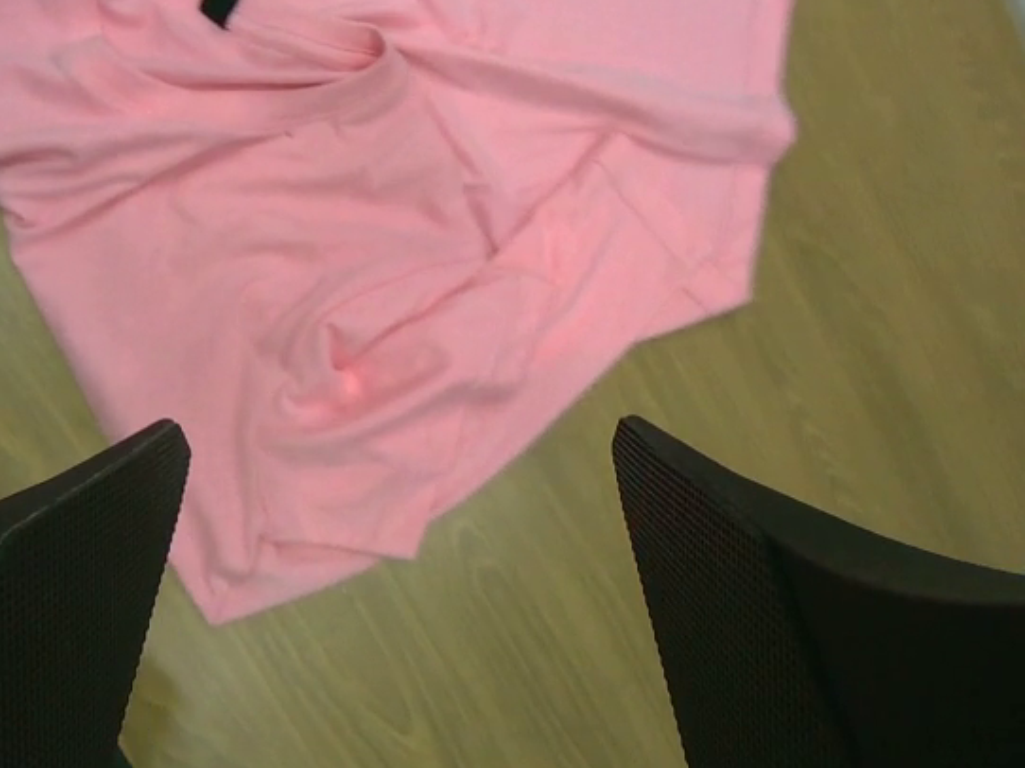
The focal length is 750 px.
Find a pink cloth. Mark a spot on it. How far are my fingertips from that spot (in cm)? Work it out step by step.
Where the fingertips would meet: pixel (397, 435), depth ≈ 14.9 cm
Pink cloth: pixel (350, 229), depth ≈ 37.5 cm
Ahead = object depth - fingertip depth = 37.5 - 14.9 = 22.6 cm
Right of the fingertips ≈ -3.1 cm
Down from the fingertips ≈ -7.4 cm
Total distance = √(ahead² + right² + down²) = √(22.6² + (-3.1)² + (-7.4)²) = 24.0 cm
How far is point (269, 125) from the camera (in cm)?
36.7
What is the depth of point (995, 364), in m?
0.473
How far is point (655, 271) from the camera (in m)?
0.415
